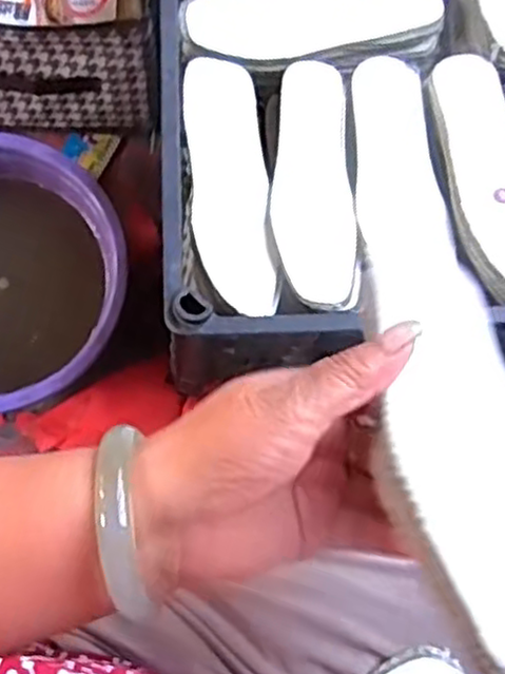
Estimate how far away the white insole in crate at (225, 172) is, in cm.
61.9
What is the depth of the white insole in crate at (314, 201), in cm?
61.7
